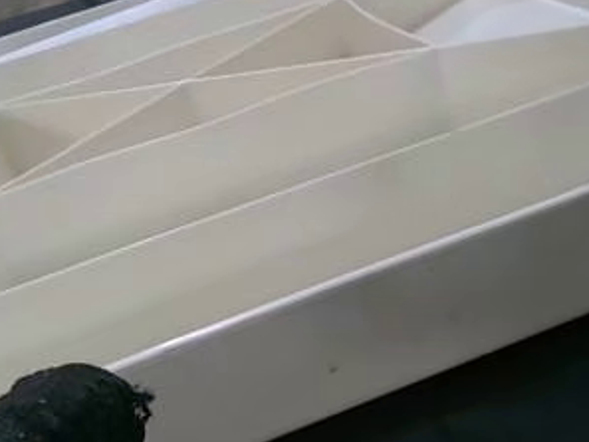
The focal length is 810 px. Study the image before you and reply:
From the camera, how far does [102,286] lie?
18.7cm

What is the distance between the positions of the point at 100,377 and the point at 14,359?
90 mm

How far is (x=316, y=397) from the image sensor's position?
0.17 metres

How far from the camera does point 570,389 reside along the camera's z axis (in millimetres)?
172

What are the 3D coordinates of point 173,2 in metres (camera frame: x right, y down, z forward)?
(-0.059, -0.106, 0.418)

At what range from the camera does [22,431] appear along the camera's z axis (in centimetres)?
7.7

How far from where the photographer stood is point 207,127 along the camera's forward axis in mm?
252

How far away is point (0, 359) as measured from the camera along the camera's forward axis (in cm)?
17.3

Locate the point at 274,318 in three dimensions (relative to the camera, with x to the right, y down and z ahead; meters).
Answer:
(-0.004, 0.020, 0.163)

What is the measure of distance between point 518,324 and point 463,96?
105 mm

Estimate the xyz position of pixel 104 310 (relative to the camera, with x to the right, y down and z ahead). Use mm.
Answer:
(-43, 21, 187)

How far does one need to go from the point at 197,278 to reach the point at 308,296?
3.9 cm

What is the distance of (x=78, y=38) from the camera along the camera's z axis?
39.4 cm

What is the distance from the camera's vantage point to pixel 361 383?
0.578 ft

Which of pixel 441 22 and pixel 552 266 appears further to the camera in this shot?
pixel 441 22

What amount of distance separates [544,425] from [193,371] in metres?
0.07

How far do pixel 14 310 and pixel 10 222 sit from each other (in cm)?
7.2

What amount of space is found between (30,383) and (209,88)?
0.722ft

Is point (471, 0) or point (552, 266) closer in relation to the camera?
point (552, 266)

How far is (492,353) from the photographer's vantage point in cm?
18.7
